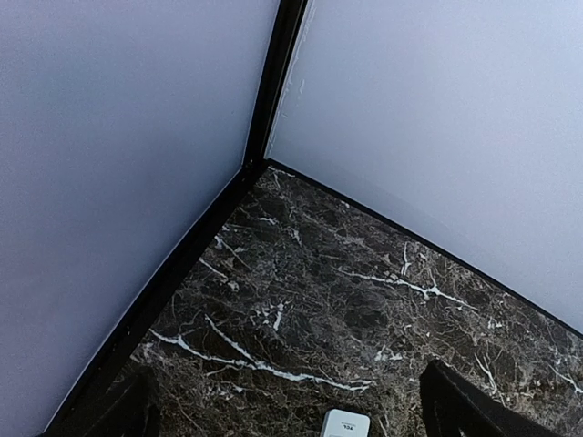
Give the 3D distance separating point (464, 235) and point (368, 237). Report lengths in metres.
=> Roughly 0.196 metres.
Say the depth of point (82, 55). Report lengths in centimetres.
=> Point (82, 55) sits about 14.6 centimetres away.
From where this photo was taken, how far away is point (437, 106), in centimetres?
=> 39.4 centimetres from the camera.
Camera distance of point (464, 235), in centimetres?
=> Close to 51.8 centimetres.
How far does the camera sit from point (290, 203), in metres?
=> Maybe 0.512 metres.
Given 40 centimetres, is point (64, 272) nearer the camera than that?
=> yes
